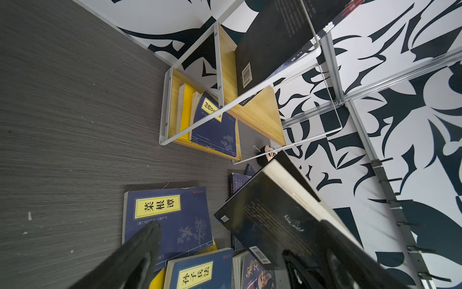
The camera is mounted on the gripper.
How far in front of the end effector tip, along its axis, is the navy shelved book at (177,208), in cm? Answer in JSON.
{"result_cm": 19.1}

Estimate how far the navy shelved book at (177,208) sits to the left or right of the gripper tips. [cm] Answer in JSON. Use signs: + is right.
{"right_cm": -12.7}

